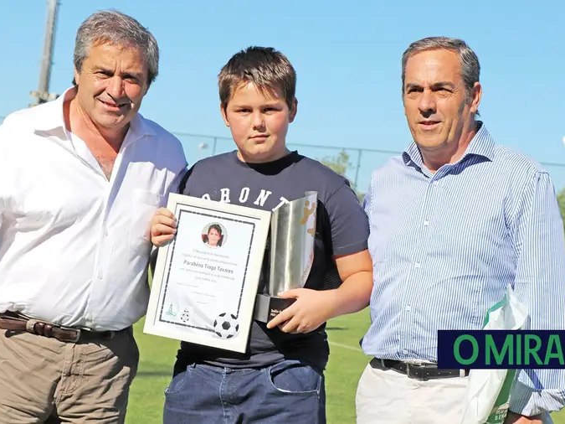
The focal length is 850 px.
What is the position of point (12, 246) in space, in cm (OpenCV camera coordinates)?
(-110, 14, 344)

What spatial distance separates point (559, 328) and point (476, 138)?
2.54 ft

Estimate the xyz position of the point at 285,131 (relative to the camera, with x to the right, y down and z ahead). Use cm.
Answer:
(1, -31, 329)

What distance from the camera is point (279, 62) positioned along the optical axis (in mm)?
3250

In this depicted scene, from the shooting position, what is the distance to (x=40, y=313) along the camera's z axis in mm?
3429

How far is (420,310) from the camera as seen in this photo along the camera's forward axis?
3.12m

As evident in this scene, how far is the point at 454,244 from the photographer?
122 inches

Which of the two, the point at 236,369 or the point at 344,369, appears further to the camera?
the point at 344,369

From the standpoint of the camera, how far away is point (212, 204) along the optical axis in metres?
3.21

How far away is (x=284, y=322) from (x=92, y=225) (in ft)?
2.96

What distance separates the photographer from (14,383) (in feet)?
11.4

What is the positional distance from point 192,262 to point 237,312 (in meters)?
0.27

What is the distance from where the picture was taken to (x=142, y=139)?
144 inches

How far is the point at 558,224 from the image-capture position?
9.89 feet

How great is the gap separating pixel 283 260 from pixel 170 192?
2.47ft

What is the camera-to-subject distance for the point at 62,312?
3.41 metres

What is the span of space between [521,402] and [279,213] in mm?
1082

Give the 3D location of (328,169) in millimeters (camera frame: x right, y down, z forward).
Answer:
(182, -167, 3348)

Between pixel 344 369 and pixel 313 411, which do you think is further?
pixel 344 369

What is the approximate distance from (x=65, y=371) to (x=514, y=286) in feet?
5.93
